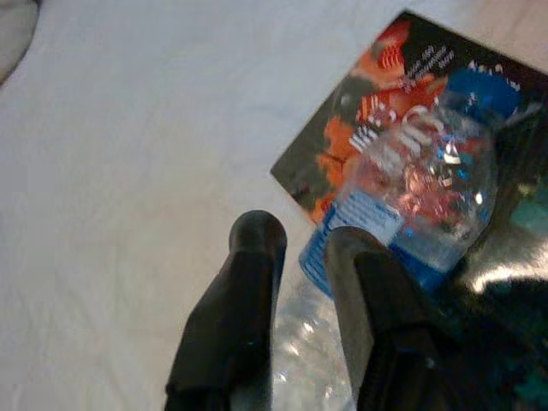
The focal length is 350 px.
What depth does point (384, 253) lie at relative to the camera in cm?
7.9

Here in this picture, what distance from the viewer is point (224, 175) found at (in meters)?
0.307

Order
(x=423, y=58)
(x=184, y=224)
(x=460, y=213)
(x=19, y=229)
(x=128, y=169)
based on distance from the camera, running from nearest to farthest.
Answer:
(x=460, y=213) → (x=423, y=58) → (x=184, y=224) → (x=128, y=169) → (x=19, y=229)

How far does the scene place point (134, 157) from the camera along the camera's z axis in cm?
40.3

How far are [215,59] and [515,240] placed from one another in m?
0.319

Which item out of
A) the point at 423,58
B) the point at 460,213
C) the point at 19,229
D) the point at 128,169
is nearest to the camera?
the point at 460,213

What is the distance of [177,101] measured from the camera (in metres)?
0.384

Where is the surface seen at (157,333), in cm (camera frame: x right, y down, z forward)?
(-10.3, 10.9, 30.3)

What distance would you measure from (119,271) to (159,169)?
0.369ft

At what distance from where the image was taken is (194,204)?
320 millimetres

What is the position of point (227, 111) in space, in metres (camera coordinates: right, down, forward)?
(-0.046, -0.090, 0.330)

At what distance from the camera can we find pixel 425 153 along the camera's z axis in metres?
0.149

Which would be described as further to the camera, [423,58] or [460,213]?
[423,58]

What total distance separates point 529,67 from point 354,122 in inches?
3.80

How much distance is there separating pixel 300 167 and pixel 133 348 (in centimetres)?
22.3

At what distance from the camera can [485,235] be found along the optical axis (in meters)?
0.173

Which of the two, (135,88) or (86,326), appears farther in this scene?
(135,88)

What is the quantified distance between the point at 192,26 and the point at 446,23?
0.300 meters

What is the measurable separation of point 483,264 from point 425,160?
66mm

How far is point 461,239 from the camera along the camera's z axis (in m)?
0.149

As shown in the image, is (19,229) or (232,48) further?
(19,229)

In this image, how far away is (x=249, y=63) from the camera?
0.331 meters

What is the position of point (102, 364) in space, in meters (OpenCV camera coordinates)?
(-0.166, 0.150, 0.332)
